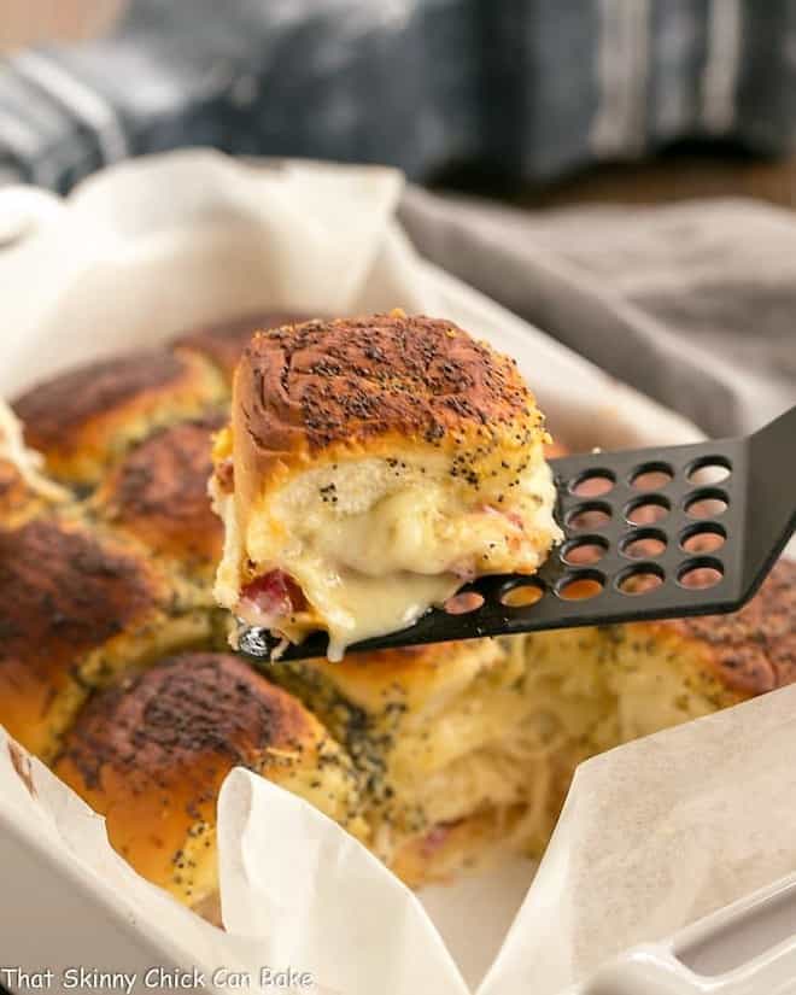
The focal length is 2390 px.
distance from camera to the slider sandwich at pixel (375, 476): 434 mm
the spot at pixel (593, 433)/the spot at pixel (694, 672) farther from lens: the spot at pixel (593, 433)
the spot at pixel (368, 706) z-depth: 495 mm
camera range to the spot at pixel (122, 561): 518 mm
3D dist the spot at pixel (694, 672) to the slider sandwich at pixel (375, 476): 96 mm
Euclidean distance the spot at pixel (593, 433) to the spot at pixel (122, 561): 138 mm
